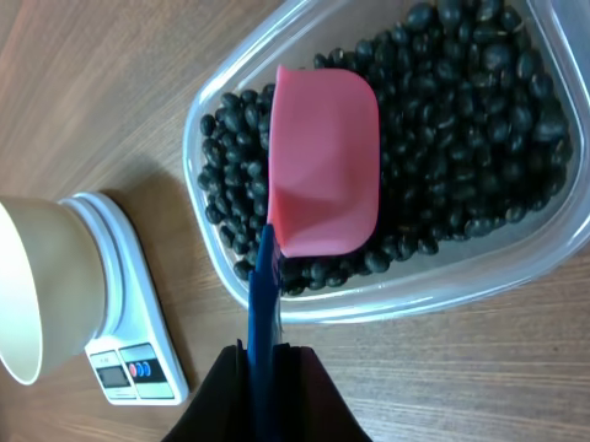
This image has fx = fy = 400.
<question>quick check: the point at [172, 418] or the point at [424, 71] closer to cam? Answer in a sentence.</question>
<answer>Of the point at [424, 71] and the point at [172, 418], the one nearer the lens is the point at [424, 71].</answer>
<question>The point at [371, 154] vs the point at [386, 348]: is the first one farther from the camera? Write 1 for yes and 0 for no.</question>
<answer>0</answer>
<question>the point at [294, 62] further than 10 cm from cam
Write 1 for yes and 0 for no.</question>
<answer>1</answer>
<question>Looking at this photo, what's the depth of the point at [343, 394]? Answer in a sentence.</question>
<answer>The point at [343, 394] appears at a camera distance of 25.2 cm.</answer>
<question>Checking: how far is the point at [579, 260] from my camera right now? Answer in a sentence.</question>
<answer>Judging by eye, the point at [579, 260] is 16.8 cm from the camera.</answer>
